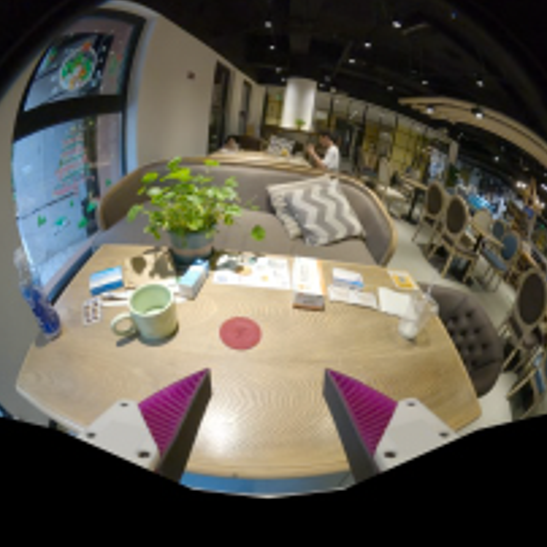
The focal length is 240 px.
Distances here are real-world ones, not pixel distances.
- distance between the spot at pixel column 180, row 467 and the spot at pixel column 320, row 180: 160 centimeters
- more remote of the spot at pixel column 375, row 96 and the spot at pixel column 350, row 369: the spot at pixel column 375, row 96
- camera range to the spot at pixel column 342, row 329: 54 centimeters
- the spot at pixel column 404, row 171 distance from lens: 534 centimeters
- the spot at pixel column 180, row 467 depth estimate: 7 centimeters
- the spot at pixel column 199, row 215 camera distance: 56 centimeters
